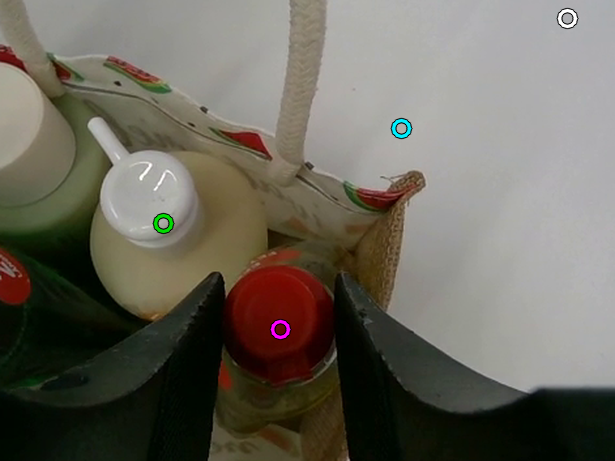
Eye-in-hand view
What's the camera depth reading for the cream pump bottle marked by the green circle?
16.2 centimetres
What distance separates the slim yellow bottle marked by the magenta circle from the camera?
12.3 centimetres
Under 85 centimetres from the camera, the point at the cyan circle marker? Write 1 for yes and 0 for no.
1
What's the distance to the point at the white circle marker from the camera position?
38.2 centimetres
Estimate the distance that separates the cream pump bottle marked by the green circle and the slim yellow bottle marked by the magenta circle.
6.1 centimetres
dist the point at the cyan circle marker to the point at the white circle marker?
15.9 centimetres
